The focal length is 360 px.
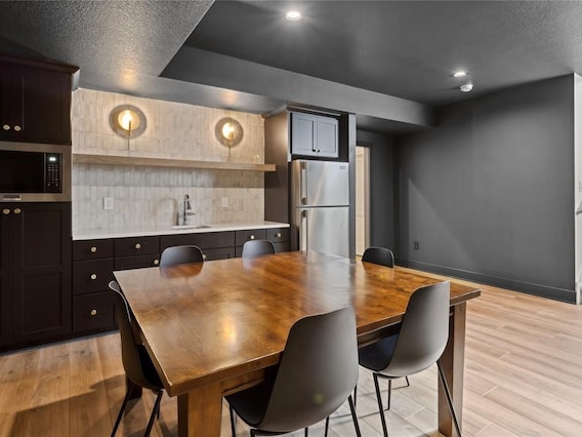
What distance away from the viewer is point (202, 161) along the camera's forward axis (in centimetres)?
394

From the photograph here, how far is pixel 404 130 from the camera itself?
565 centimetres

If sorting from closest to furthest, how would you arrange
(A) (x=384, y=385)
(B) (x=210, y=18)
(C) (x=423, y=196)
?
(A) (x=384, y=385) < (B) (x=210, y=18) < (C) (x=423, y=196)

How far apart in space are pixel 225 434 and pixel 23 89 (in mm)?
2910

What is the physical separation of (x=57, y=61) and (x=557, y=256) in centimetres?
532

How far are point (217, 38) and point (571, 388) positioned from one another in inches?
144

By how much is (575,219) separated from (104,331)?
4986 millimetres

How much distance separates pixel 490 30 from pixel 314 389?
3.15m

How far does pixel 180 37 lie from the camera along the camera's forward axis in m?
2.52

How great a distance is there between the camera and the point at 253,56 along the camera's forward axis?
3.49m

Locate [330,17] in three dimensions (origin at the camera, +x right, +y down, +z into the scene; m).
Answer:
(0.30, -1.53, 2.71)

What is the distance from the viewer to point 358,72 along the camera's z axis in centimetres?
390

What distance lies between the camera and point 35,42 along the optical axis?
2.54 m

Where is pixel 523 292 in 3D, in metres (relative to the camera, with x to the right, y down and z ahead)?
(2.88, 0.92, 4.32)

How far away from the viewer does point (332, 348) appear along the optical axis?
3.87ft

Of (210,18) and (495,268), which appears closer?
(210,18)

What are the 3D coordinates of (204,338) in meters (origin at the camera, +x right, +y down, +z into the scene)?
(-0.29, 0.40, 1.19)

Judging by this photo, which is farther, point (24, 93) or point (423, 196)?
point (423, 196)

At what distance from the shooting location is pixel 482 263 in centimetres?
484

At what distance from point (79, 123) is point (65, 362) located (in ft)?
7.41

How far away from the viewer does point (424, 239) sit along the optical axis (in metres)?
5.68

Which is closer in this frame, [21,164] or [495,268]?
[21,164]

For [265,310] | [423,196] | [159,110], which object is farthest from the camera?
[423,196]
